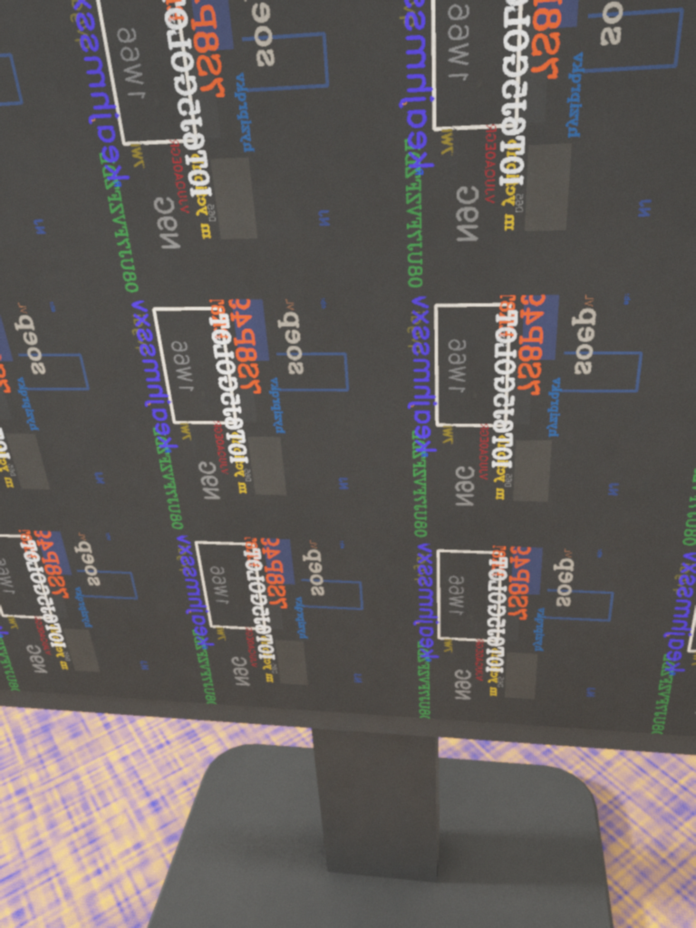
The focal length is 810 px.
Report the point-to-point distance between pixel (588, 845) and pixel (44, 720).
1. 13.4 in
2. 6.8 in
1
What distance is there between pixel (449, 741) and pixel (160, 720)?
1. 4.6 in
2. 11.3 in
3. 7.2 in
4. 2.9 in
3
Farther one, pixel (160, 720) or pixel (588, 845)?
1. pixel (588, 845)
2. pixel (160, 720)
2
does pixel (652, 426) exceed 7 in in distance from the camera
1. No
2. Yes
2
Range to pixel (210, 787)?
1. 12.7 in
2. 25.6 in
3. 9.0 in
4. 18.0 in
4
closer to camera: pixel (410, 349) or pixel (449, 741)?
1. pixel (449, 741)
2. pixel (410, 349)
2
How far does pixel (44, 720) lie from the point of view of this shot?
1. 20.7 in
2. 10.4 in
3. 5.2 in
1
How far do you reckon pixel (410, 349) is from pixel (652, 426)?
1. 3.2 in
2. 7.0 in
3. 1.5 in
4. 0.7 in
1
